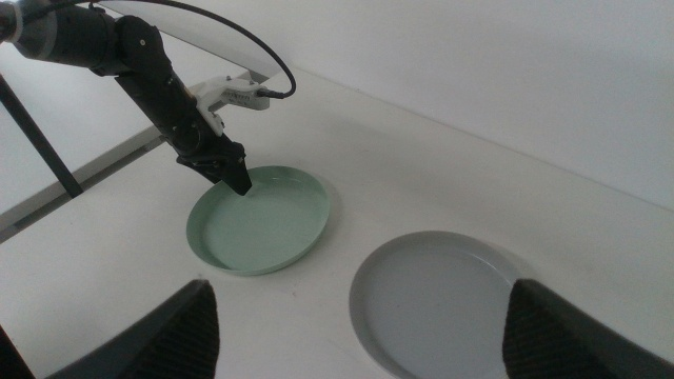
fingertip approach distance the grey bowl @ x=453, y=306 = 330 mm
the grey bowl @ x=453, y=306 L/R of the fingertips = right
